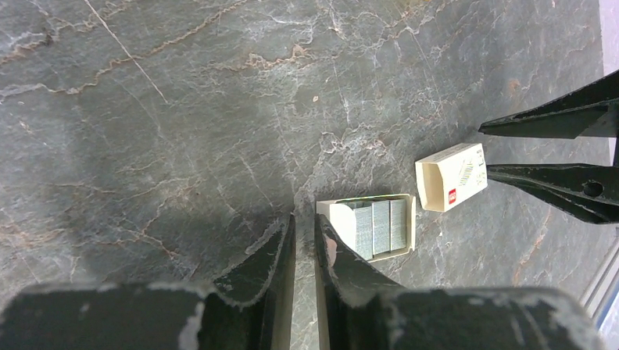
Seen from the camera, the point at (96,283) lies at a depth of 109 millimetres.
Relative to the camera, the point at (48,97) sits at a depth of 102 millimetres.
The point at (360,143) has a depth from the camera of 179 millimetres.
